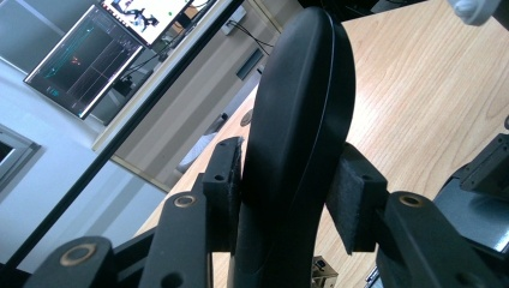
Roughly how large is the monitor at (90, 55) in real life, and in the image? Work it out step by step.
Real size ~ 60.2 cm
Endpoints: (54, 99), (117, 24)
Size in the image = sqrt((117 - 54)**2 + (99 - 24)**2) = 98 px
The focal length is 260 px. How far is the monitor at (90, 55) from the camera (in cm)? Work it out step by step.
Depth = focal length * real size / size in the image = 260 * 60.2 / 98 = 159.7 cm
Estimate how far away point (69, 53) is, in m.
1.559
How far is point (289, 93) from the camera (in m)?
0.079
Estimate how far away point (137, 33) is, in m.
1.648
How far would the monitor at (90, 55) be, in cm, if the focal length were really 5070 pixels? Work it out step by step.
Depth = focal length * real size / size in the image = 5070 * 60.2 / 98 = 3114.4 cm
